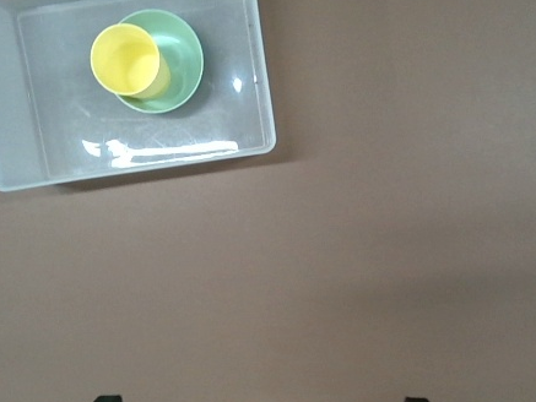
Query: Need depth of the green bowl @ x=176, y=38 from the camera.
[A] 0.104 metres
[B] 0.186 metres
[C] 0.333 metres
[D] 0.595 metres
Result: D
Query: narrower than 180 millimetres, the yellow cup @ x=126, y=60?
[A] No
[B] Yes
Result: B
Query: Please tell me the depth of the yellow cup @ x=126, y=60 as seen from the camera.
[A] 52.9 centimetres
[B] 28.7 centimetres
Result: A
